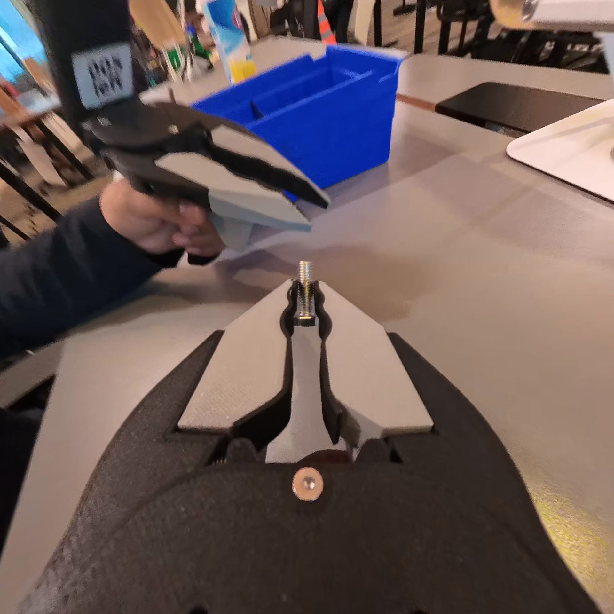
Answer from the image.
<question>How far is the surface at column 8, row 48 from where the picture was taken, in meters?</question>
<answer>3.905</answer>
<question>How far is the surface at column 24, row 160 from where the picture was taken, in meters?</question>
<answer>3.543</answer>
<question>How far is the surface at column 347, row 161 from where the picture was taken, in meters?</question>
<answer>0.326</answer>
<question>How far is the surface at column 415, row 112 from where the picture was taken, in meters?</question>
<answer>0.415</answer>
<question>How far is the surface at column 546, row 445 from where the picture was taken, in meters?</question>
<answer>0.139</answer>
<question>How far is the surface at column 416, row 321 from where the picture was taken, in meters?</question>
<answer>0.201</answer>
